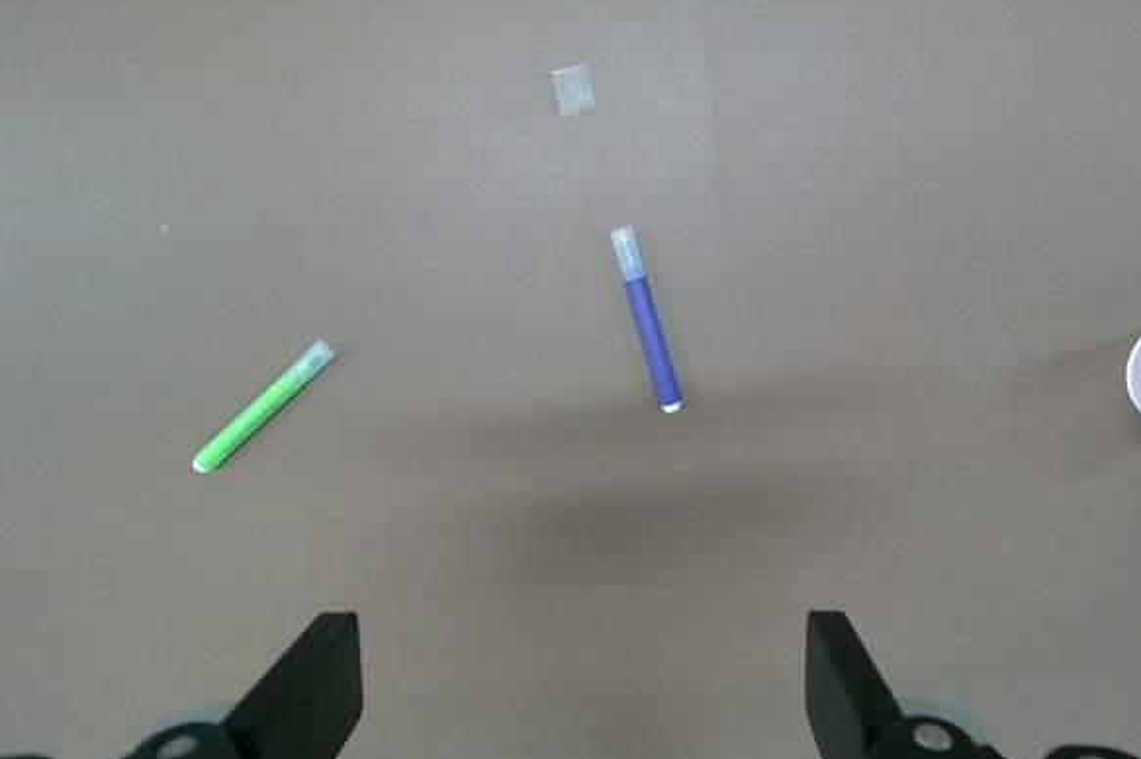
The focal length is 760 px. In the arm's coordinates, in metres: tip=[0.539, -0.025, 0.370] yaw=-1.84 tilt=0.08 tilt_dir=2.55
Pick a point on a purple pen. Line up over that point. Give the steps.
Purple pen: at (650, 319)
Spot straight below the gripper: (630, 346)
Error right in the image: about 0.014 m
Error up in the image: about 0.020 m
Image right, in the arm's axes = (cos(yaw), sin(yaw)) = (cos(-1.84), sin(-1.84)) = (-0.266, -0.964)
Image up, in the arm's axes = (-sin(yaw), cos(yaw)) = (0.964, -0.266)
Move = error right * image right + error up * image up = 0.014 * (-0.266, -0.964) + 0.020 * (0.964, -0.266) = (0.016, -0.019) m
New position = tip + move = (0.539, -0.025) + (0.016, -0.019) = (0.555, -0.044) m
Distance to move = sqrt(0.016^2 + (-0.019)^2) = 0.025 m
Lined up to begin with (within 0.02 m)? 0.025 >= 0.02, so no
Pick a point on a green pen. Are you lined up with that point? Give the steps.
Green pen: at (263, 405)
Spot straight below the gripper: (630, 346)
Error right in the image: about -0.261 m
Error up in the image: about -0.038 m
Image right, in the arm's axes = (cos(yaw), sin(yaw)) = (cos(-1.84), sin(-1.84)) = (-0.266, -0.964)
Image up, in the arm's axes = (-sin(yaw), cos(yaw)) = (0.964, -0.266)
Move = error right * image right + error up * image up = -0.261 * (-0.266, -0.964) + (-0.038) * (0.964, -0.266) = (0.033, 0.262) m
New position = tip + move = (0.539, -0.025) + (0.033, 0.262) = (0.572, 0.237) m
Distance to move = sqrt(0.033^2 + 0.262^2) = 0.264 m
Lined up (within 0.02 m)? 0.264 >= 0.02, so no
